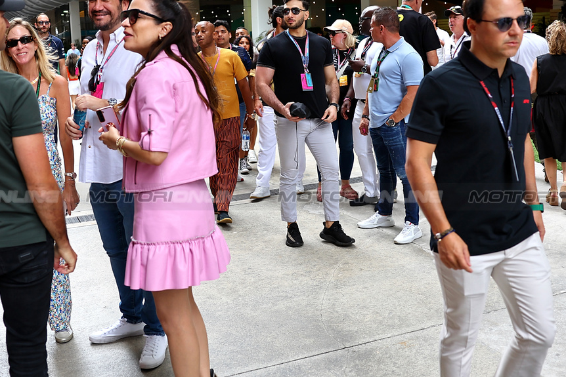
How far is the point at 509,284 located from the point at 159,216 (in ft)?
4.58

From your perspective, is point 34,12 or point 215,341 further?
point 34,12

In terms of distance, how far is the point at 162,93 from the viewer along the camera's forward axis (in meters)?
2.53

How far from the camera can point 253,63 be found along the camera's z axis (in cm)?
979

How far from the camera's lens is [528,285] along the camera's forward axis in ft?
8.21

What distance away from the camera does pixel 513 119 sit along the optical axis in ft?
8.40

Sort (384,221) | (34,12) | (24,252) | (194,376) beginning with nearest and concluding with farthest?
1. (24,252)
2. (194,376)
3. (384,221)
4. (34,12)

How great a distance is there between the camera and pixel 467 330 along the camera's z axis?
2570 millimetres

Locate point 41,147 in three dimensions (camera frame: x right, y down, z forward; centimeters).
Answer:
(-85, -14, 228)

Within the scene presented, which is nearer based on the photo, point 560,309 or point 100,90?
point 100,90

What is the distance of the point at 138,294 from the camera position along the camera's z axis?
3904mm

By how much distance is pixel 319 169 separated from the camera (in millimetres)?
6066

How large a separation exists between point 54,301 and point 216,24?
5819 millimetres

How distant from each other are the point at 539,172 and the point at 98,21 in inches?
259

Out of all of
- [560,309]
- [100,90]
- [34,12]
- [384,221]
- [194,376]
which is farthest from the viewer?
[34,12]

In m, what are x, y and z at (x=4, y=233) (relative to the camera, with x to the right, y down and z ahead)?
(-0.97, 0.16, 2.26)

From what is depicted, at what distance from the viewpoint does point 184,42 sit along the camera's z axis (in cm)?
277

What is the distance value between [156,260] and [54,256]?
393 millimetres

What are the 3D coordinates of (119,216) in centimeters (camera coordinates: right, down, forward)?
(-92, 16, 367)

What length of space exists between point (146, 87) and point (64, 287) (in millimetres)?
1795

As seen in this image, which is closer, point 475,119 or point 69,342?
point 475,119

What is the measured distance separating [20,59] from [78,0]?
3478cm

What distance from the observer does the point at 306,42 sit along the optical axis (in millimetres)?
5720
